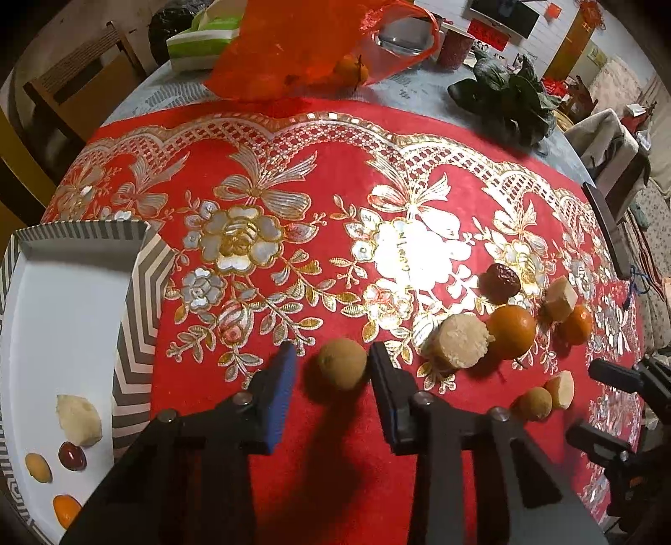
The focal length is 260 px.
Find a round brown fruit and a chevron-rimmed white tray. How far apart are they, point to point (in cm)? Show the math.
Round brown fruit: pixel (341, 364), depth ≈ 11.0 cm
Chevron-rimmed white tray: pixel (139, 294), depth ≈ 10.0 cm
Offset in the image plane ≈ 10.3 cm
Depth offset = 11.0 - 10.0 = 1.0 cm
Total distance = √(offset in the image plane² + depth offset²) = √(10.3² + 1.0²) = 10.3 cm
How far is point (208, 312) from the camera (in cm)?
13.2
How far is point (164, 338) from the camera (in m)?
0.123
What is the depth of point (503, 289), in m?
0.145
